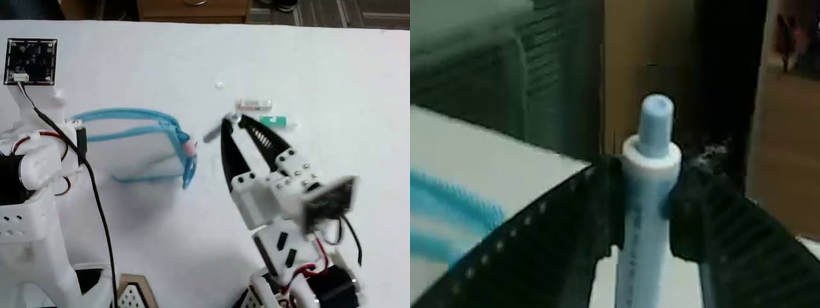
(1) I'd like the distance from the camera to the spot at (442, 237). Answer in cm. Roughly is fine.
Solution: 51 centimeters
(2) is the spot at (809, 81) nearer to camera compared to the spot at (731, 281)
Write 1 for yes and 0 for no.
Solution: 0
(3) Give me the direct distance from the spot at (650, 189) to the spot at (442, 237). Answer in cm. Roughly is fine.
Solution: 41 centimeters
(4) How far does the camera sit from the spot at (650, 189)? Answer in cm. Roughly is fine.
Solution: 13 centimeters
